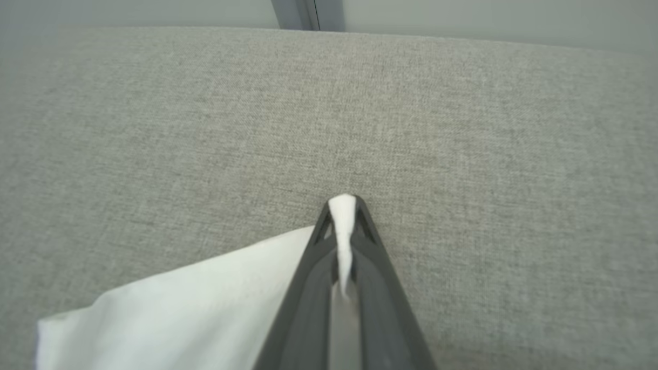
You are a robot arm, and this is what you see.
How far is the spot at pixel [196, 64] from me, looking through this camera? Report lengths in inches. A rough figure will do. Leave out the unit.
6
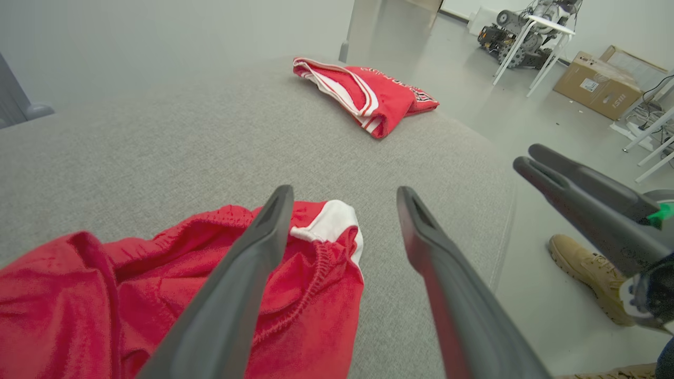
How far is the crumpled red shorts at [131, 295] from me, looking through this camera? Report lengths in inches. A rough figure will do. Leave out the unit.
5
